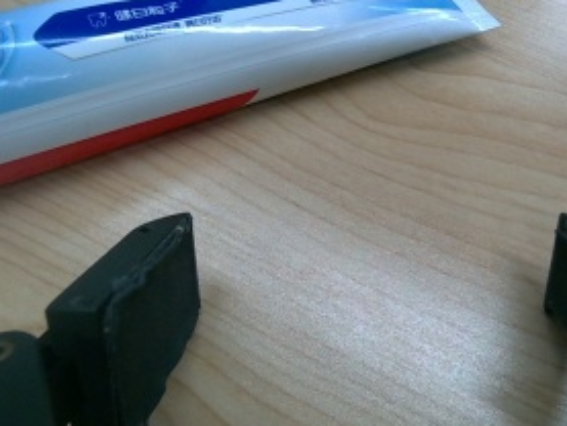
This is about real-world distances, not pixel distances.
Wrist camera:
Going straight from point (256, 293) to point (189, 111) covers 2.0 inches.
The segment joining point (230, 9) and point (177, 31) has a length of 0.6 inches.
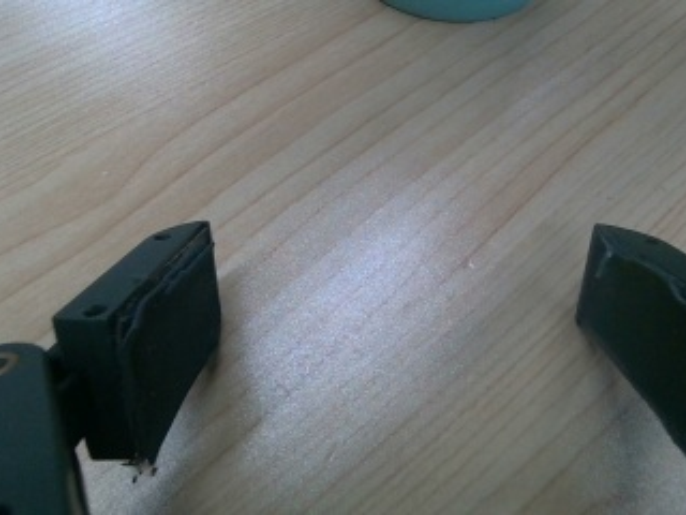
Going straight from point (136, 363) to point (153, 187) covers 2.5 inches.
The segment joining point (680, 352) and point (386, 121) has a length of 3.5 inches.
